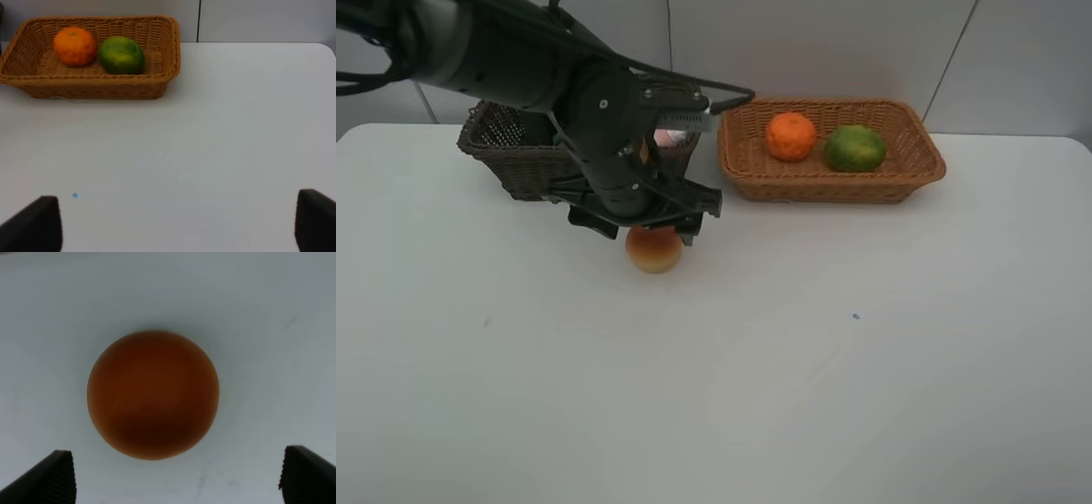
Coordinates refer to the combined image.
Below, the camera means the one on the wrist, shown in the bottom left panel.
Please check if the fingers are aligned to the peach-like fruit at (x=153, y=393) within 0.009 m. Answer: No.
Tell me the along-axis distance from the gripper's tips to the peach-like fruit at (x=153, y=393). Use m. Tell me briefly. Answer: Looks like 0.018 m.
